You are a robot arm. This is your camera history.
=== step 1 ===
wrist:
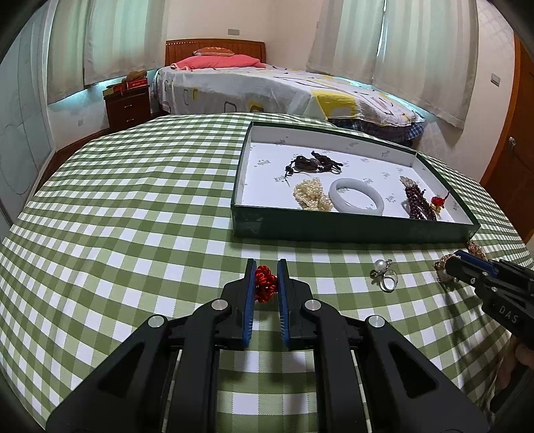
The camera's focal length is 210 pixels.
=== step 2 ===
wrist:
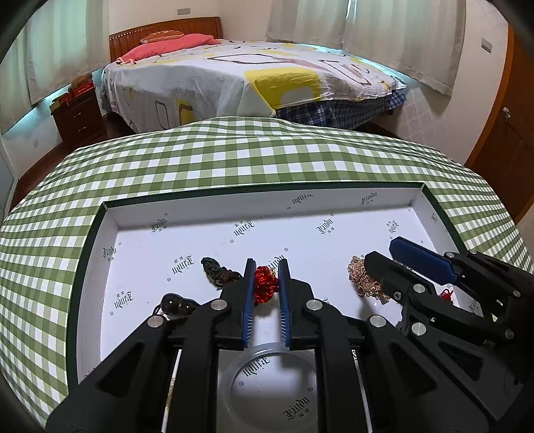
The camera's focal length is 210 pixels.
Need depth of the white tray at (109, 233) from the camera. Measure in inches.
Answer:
5.7 in
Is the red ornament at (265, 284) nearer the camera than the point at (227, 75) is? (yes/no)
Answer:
yes
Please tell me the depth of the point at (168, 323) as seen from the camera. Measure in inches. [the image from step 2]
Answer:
2.6 in
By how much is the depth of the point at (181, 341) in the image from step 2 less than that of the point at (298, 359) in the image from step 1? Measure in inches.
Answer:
1.6 in
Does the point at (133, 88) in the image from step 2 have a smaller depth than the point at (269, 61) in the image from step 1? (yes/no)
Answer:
yes
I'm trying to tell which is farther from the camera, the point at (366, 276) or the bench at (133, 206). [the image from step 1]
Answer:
the bench at (133, 206)
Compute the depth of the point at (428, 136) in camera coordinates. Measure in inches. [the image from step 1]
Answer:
48.6 in
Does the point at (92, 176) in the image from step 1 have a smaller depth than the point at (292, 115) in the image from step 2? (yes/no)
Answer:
yes
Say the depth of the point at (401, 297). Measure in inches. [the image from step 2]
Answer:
3.3 in
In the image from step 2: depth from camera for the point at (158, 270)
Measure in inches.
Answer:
5.5 in
